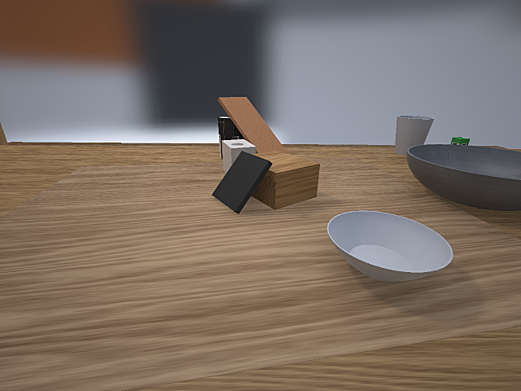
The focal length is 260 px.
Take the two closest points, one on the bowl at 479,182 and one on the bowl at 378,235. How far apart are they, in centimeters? 11.1
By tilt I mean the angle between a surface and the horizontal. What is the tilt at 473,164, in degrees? 52
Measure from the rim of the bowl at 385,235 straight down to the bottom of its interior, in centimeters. 2.5
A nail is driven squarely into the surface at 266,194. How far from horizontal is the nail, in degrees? 0
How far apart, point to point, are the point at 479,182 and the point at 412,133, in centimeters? 32.1
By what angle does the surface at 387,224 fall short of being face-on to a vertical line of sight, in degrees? 53
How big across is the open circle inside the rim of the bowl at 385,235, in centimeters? 9.1
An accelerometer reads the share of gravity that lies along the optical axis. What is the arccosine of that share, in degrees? 67
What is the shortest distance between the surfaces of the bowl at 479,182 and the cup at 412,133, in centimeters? 14.1
